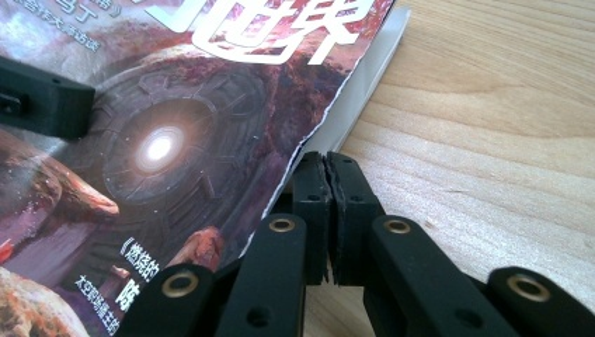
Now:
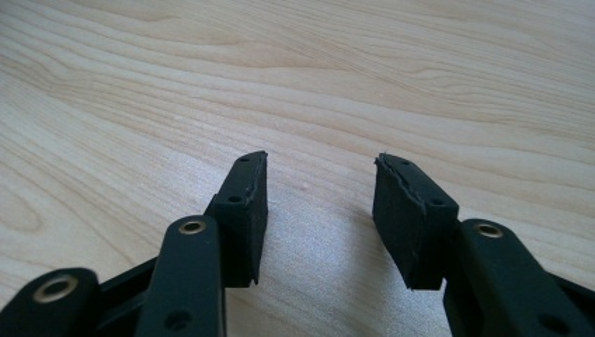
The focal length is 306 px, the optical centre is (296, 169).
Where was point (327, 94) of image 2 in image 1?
out of view
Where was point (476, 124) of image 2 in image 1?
out of view
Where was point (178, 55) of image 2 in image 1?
[418, 113]
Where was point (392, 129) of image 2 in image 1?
out of view
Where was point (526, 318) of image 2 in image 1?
on the gripper
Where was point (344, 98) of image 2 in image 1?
out of view
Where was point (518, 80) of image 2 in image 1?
out of view
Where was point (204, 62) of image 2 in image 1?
[455, 126]
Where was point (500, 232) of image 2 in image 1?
on the gripper
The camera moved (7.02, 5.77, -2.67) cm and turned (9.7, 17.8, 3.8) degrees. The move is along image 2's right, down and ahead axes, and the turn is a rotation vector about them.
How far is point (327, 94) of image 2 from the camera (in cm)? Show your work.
Same point in image 1: out of view, so can't triangulate
Depth by eye ≈ 14.9 cm
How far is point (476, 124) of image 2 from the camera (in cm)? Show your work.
Same point in image 1: out of view, so can't triangulate
Depth by eye ≈ 14.3 cm
